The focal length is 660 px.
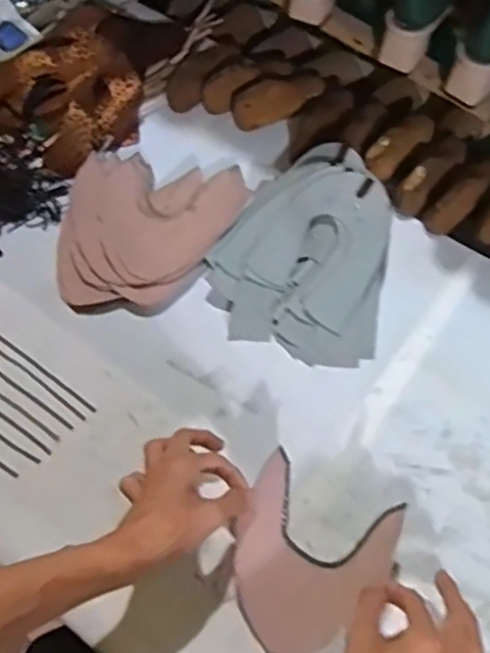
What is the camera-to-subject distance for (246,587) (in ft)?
2.158

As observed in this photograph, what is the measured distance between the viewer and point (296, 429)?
721mm

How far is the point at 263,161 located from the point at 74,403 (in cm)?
39.1

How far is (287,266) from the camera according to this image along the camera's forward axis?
0.762m

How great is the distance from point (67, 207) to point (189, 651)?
52.7 centimetres

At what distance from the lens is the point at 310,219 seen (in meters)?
0.754

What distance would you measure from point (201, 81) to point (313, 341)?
1.394ft

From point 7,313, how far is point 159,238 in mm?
198

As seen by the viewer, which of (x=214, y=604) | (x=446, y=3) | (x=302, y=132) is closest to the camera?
(x=214, y=604)

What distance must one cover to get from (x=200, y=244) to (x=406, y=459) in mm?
340

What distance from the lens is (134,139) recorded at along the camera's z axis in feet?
2.995

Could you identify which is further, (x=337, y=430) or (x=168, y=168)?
(x=168, y=168)

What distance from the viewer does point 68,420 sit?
75.2cm

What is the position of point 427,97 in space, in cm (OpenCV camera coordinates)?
(28.3, -35.7, 98.0)

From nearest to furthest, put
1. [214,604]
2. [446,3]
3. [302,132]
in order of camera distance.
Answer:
[214,604], [446,3], [302,132]

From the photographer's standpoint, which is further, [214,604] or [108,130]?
[108,130]

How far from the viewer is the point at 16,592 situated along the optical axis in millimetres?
481

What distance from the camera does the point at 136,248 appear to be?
810 millimetres

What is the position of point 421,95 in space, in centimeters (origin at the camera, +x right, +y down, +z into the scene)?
(27.3, -35.9, 97.6)

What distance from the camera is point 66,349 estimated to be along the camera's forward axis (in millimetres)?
788

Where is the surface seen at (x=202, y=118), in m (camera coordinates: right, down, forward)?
(-0.059, -0.294, 0.915)

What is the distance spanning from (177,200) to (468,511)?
495 mm

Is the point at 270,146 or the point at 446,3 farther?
the point at 270,146
